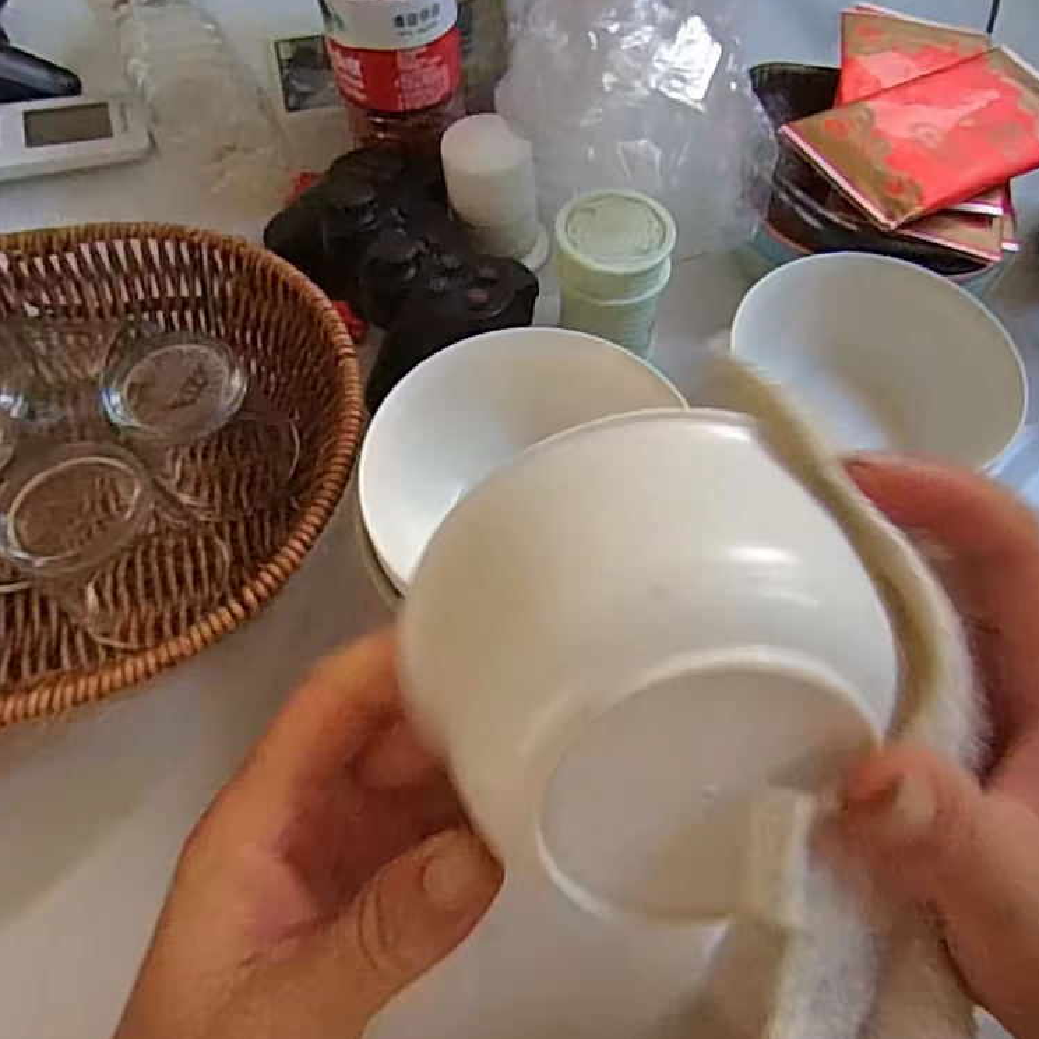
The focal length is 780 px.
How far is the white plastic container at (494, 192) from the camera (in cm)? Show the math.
Endpoints: (496, 113), (524, 265)
True span ≈ 7.6 cm
Apparent span = √((524 − 496)² + (265 − 113)²) = 155 px
Distance from the camera = focal length × true span / apparent span = 780 × 7.6 / 155 = 38.2 cm
